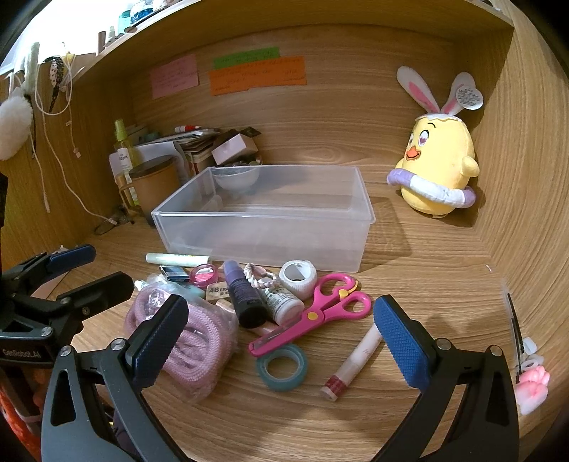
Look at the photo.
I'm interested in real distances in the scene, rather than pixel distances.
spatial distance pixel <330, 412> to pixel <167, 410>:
0.133 m
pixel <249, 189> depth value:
0.376 m
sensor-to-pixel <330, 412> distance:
0.123 m
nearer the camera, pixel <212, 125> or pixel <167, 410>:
Pixel <167, 410>
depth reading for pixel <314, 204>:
0.364 m
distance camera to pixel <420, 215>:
0.326 m
